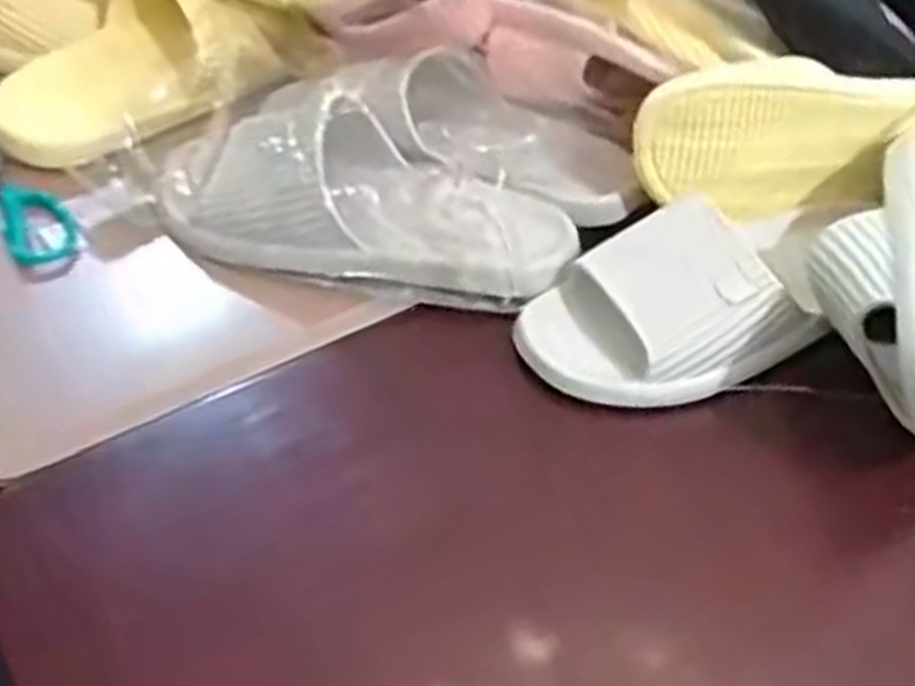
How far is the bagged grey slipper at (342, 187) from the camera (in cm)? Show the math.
Edge pixels: (164, 171), (579, 249)
Physical size across the line of sight ≈ 26.8 cm
Size in pixels = √((579 − 164)² + (249 − 171)²) = 422 px
Focal length ≈ 1060 px
Depth = focal length × physical size / size in pixels = 1060 × 26.8 / 422 = 67.3 cm
